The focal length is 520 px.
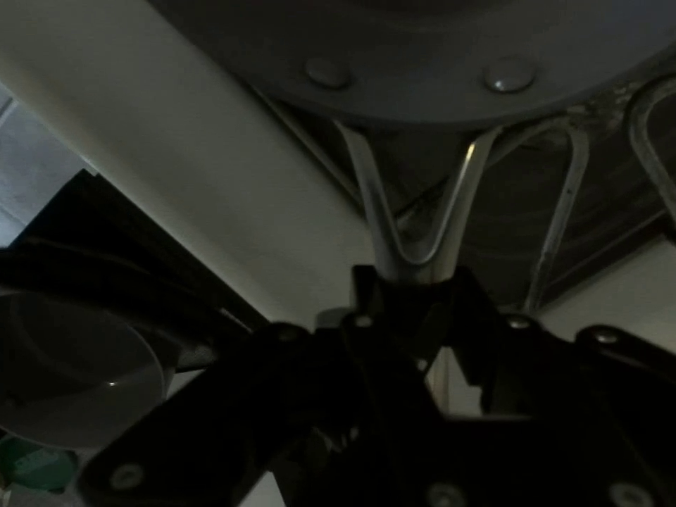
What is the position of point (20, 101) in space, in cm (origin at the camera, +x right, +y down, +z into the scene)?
(-13.1, -6.3, 21.0)

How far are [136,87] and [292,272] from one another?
110 millimetres

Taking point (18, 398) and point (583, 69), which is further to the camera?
point (18, 398)

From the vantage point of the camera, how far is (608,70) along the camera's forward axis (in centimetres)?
14.4

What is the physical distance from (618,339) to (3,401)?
1.574ft

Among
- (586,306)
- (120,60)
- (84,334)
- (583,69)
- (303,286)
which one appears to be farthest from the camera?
(84,334)

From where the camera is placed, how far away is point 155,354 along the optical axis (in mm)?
392

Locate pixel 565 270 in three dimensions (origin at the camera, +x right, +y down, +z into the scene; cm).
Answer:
(12.4, 0.9, 28.7)

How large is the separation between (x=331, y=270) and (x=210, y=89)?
104mm

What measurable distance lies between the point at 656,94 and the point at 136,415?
43.3 centimetres

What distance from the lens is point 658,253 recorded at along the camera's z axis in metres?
0.28

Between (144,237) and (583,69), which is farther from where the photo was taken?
(144,237)

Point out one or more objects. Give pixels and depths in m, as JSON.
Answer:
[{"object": "handle", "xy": [410, 256], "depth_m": 0.157}]

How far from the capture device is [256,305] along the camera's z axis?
0.27 meters

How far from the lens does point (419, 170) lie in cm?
24.5

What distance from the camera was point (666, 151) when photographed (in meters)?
0.25

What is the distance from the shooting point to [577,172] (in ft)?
0.70

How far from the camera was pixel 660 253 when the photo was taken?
275 millimetres
